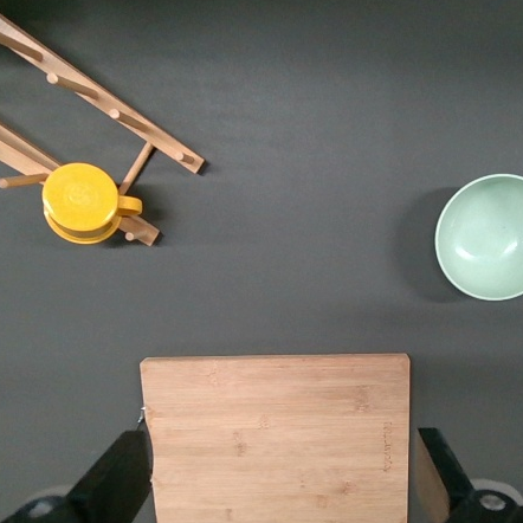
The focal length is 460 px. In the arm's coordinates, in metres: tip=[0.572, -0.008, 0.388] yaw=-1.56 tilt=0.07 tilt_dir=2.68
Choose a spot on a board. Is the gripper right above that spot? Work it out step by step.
Board: pixel (270, 443)
Spot straight below the gripper: (314, 287)
Gap right in the image ~ -0.058 m
Gap up in the image ~ -0.196 m
Image right, in the arm's axes = (cos(yaw), sin(yaw)) = (cos(-1.56), sin(-1.56)) = (0.011, -1.000)
Image up, in the arm's axes = (-sin(yaw), cos(yaw)) = (1.000, 0.011)
Move = gap right * image right + gap up * image up = -0.058 * (0.011, -1.000) + (-0.196) * (1.000, 0.011) = (-0.197, 0.056) m
Goal = tip + move = (0.572, -0.008) + (-0.197, 0.056) = (0.375, 0.048) m
Length of the move = sqrt((-0.197)**2 + 0.056**2) = 0.205 m
Lined up (within 0.02 m)? 0.205 >= 0.02, so no
